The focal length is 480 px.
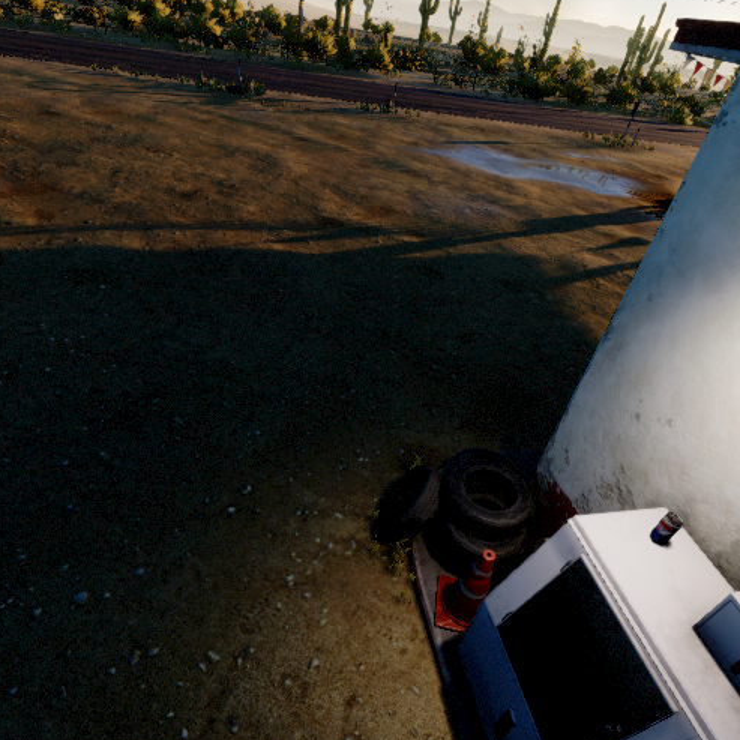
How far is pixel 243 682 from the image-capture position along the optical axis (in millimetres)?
3113

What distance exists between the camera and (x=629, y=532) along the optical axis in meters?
2.48

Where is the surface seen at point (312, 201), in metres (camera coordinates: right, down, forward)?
(-1.31, -3.89, 11.48)

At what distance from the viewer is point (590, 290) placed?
30.9 ft

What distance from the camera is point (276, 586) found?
370cm

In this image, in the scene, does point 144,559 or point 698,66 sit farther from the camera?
point 698,66

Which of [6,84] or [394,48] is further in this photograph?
[394,48]

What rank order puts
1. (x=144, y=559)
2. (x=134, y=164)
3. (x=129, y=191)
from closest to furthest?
(x=144, y=559) < (x=129, y=191) < (x=134, y=164)

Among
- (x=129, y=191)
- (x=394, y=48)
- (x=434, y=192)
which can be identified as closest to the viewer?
(x=129, y=191)

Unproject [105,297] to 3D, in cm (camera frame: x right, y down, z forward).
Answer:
(-377, -101, 704)

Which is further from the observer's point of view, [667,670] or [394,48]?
[394,48]

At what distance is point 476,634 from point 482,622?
5.6 inches

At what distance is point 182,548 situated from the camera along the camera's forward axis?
3964 mm

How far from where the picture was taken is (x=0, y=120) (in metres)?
13.3

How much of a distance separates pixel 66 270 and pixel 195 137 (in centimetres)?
877

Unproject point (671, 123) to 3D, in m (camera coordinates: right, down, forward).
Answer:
(22.26, -18.03, 36.01)

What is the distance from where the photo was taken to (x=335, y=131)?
17.8 metres

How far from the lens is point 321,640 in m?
3.36

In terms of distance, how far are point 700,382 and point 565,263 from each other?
8.50 meters

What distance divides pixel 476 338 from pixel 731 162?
5.00m

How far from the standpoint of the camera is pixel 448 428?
18.0ft

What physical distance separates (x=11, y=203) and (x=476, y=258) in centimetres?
892

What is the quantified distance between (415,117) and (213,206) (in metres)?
14.6
